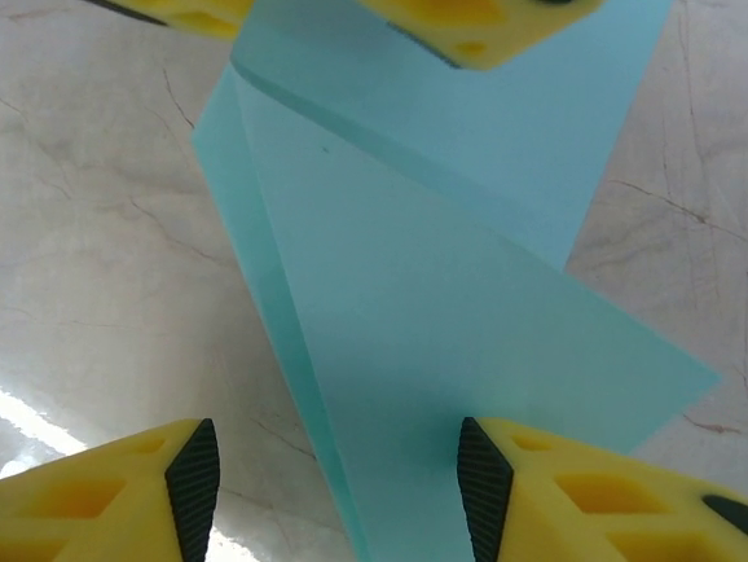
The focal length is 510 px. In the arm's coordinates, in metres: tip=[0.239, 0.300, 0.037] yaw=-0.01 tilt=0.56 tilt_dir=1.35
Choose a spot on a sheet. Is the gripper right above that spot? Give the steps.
Sheet: pixel (440, 316)
Going straight down, the gripper lands at: (326, 417)
Gap right in the picture ≈ 0.027 m
Gap up in the picture ≈ 0.021 m
Picture right, in the arm's axes = (cos(yaw), sin(yaw)) = (cos(-0.01), sin(-0.01)) = (1.000, -0.010)
Picture up, in the arm's axes = (-sin(yaw), cos(yaw)) = (0.010, 1.000)
Move = gap right × picture right + gap up × picture up = 0.027 × (1.000, -0.010) + 0.021 × (0.010, 1.000) = (0.027, 0.021) m
New position = tip + move = (0.239, 0.300) + (0.027, 0.021) = (0.266, 0.321) m
Length of the move = √(0.027² + 0.021²) = 0.034 m
Lined up (within 0.02 m)? 0.034 ≥ 0.02, so no
